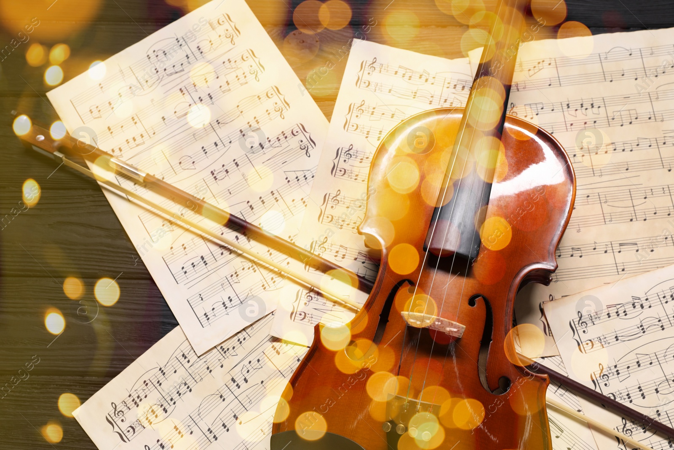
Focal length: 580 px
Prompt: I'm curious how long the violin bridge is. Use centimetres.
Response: 4.5 cm

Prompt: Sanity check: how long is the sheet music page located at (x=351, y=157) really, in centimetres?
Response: 27.7 cm

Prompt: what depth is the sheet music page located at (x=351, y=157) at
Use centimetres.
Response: 51.6 cm

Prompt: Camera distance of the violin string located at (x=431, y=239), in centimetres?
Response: 42.0 cm

